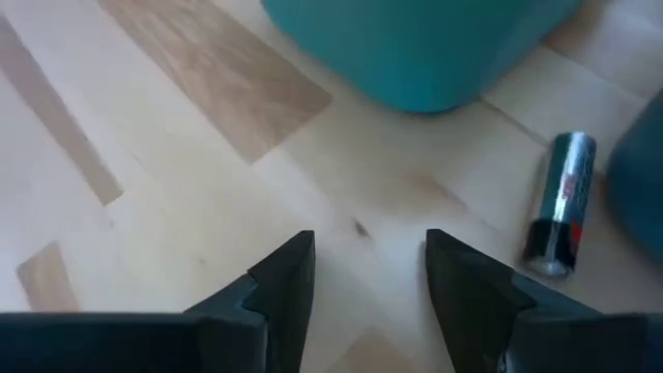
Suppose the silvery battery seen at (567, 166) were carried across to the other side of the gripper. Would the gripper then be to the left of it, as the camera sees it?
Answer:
no
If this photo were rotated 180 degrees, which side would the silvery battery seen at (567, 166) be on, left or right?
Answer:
left
